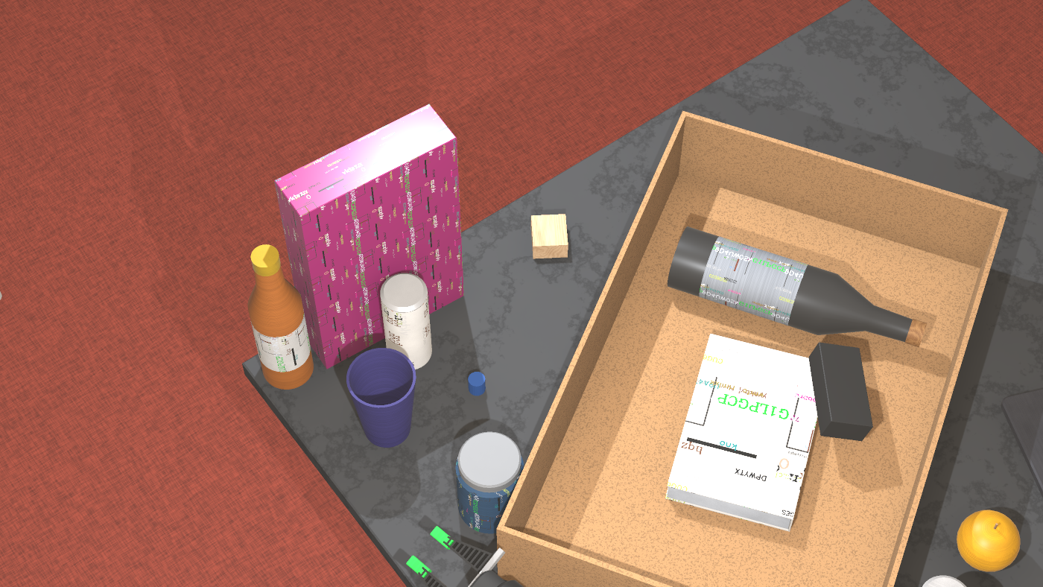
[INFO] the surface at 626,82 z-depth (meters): 3.54
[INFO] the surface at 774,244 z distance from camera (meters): 2.19
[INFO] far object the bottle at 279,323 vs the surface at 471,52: surface at 471,52
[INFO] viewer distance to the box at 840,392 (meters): 2.00
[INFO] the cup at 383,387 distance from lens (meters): 2.03
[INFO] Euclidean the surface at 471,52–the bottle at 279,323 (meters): 1.71
